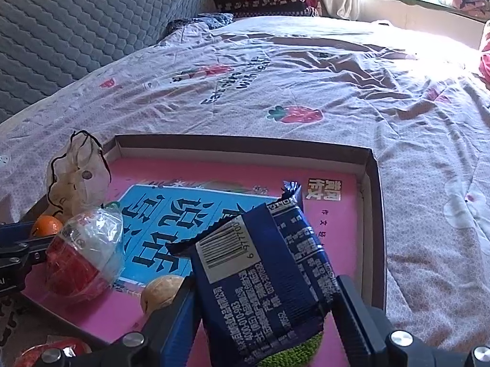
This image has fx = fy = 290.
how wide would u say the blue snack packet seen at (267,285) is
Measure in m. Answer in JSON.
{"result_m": 0.050}
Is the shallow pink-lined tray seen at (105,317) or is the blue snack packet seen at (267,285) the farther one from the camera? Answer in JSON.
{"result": "shallow pink-lined tray"}
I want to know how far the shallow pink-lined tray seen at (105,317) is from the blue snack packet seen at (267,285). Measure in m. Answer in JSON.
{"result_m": 0.134}
